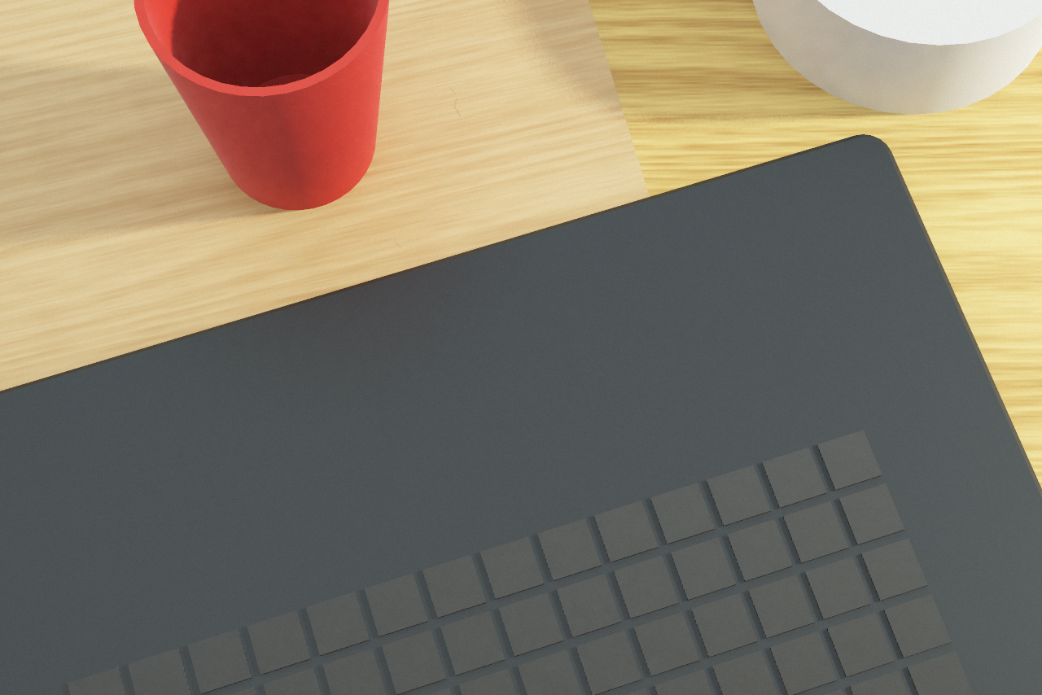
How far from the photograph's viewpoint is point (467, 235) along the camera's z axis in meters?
0.661

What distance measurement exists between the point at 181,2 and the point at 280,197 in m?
0.076

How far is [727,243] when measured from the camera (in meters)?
0.647

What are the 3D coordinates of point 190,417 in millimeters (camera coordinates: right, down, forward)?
(-107, 23, 624)

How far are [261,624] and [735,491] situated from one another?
15.5 centimetres

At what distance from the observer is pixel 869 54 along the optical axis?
0.648m

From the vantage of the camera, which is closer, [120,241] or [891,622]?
[891,622]

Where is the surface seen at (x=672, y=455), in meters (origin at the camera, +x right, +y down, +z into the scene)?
(0.049, 0.035, 0.620)

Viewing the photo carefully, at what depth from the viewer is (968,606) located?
602 mm

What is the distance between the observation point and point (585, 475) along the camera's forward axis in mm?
617

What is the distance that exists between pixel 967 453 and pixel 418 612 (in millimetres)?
183

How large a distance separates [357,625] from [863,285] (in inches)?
7.92

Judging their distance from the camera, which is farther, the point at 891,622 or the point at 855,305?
the point at 855,305

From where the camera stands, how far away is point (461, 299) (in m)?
0.640

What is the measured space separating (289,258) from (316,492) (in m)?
0.089

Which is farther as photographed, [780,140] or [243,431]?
[780,140]

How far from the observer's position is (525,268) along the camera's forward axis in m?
0.644

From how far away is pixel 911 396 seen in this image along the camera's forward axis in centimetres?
62.7

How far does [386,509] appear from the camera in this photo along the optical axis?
613mm

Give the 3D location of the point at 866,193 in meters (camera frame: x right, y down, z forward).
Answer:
(0.117, -0.052, 0.654)

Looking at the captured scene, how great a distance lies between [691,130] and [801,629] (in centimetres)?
18.3
